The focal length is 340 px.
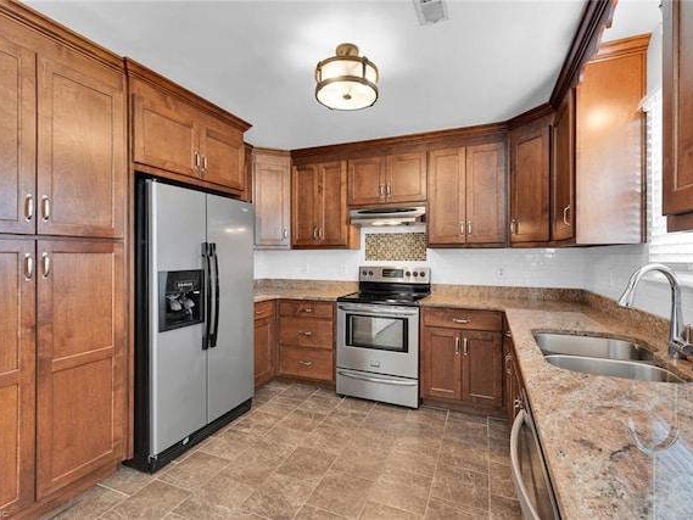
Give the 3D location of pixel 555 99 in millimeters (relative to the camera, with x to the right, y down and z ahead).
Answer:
(1409, -1078, 2235)

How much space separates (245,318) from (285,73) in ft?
5.87

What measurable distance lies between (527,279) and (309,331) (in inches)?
82.4

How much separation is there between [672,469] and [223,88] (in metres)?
2.65

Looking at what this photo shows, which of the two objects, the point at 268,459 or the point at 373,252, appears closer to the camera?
the point at 268,459

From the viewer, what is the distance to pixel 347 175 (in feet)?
11.3

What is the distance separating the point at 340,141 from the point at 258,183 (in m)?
0.94

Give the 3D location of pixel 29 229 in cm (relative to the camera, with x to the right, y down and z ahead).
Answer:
(-145, -14, 160)

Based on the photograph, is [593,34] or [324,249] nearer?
[593,34]

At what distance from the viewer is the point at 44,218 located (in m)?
1.65

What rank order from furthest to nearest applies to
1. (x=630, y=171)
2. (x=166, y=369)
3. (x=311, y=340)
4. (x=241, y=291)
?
1. (x=311, y=340)
2. (x=241, y=291)
3. (x=166, y=369)
4. (x=630, y=171)

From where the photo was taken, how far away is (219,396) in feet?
8.17

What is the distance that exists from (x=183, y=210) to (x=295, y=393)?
6.40ft

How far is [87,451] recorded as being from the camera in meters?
1.83

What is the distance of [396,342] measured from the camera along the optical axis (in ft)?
9.64

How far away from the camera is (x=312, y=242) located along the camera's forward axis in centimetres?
360

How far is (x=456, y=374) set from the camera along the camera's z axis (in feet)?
9.07

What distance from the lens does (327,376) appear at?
3.21 metres

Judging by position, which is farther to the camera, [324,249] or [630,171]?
[324,249]

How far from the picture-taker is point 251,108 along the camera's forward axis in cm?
258

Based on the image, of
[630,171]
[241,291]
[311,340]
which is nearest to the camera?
[630,171]

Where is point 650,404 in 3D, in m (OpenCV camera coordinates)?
(0.83, 0.39, 0.90)

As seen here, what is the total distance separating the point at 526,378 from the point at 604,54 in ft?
5.80
